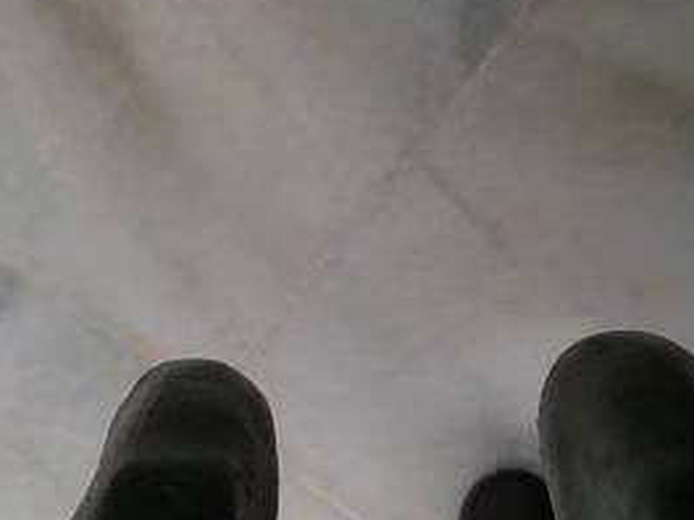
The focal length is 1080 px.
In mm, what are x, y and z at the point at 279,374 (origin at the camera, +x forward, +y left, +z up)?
(643, 41, -70)

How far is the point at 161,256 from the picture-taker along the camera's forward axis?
0.65 meters

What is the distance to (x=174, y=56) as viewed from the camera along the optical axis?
0.66 m

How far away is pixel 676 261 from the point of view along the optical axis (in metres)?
0.64

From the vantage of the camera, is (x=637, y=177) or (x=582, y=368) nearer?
(x=582, y=368)

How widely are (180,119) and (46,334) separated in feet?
0.51

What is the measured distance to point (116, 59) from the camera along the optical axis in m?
0.66

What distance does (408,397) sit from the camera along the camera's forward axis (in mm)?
639

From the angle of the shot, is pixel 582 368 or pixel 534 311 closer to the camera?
pixel 582 368

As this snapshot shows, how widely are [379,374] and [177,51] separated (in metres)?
0.23

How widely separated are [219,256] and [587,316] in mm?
224

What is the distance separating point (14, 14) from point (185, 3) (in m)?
0.11

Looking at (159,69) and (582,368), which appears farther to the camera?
(159,69)

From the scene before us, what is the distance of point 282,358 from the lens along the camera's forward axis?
0.64m

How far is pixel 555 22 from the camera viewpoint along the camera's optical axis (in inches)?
25.73

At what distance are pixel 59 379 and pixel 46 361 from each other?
0.01 m

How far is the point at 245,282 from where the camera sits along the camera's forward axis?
0.65 metres

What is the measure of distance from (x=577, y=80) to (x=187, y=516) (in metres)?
0.61

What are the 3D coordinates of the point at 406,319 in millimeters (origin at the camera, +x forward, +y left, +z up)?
(643, -35, -37)

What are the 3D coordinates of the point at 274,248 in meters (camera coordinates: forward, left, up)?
(0.650, 0.044, 0.006)

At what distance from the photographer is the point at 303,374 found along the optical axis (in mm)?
643
